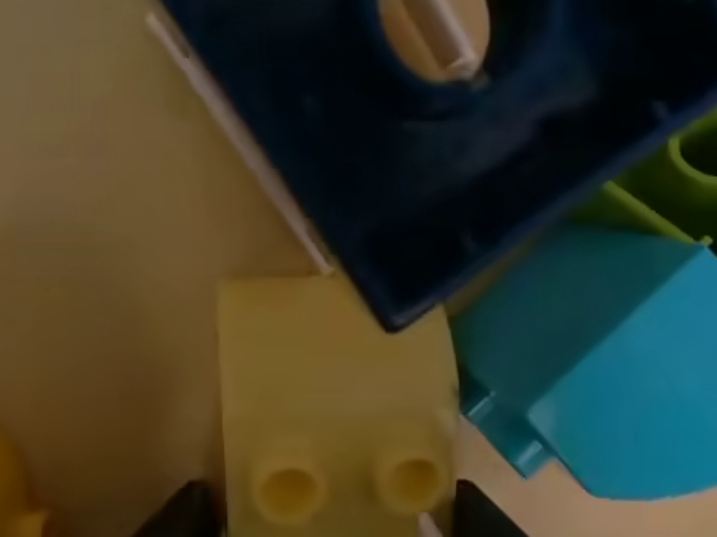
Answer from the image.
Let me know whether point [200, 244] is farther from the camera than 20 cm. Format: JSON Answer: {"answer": false}
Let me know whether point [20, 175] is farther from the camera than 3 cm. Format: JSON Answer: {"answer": true}
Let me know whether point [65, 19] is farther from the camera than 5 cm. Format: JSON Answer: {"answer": true}
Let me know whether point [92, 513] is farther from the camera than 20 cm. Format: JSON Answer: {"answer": false}
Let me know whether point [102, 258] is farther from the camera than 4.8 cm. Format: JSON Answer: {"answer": true}
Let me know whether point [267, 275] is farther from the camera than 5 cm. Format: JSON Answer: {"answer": true}
